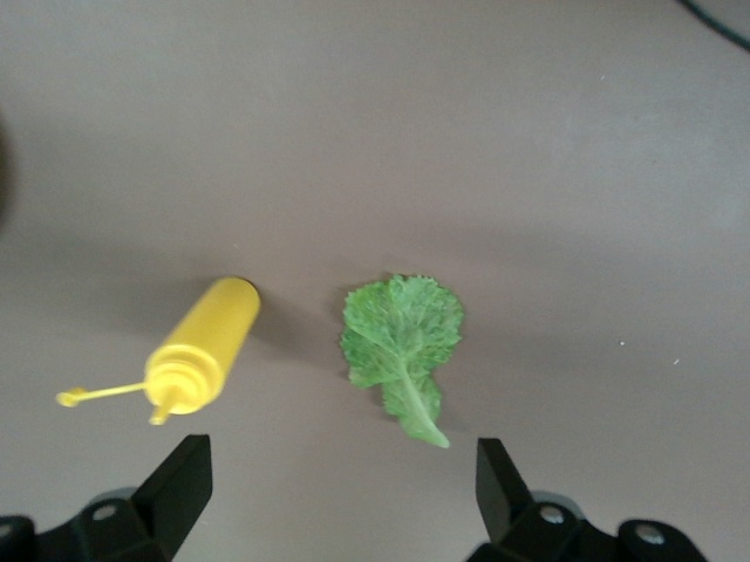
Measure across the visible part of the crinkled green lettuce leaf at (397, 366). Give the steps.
Real size ≈ 13.7 cm
Opposite edges: (392, 416), (407, 276)
Size in the image = √((407 − 392)² + (416 − 276)²) = 141 px
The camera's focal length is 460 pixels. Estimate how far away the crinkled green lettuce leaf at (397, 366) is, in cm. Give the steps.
Depth = focal length × real size ÷ size in the image = 460 × 13.7 ÷ 141 = 44.7 cm
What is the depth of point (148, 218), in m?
0.390
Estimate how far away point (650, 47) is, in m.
0.358
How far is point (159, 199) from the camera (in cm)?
38.5
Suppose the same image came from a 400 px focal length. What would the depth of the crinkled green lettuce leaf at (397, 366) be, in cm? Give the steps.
Depth = focal length × real size ÷ size in the image = 400 × 13.7 ÷ 141 = 38.9 cm
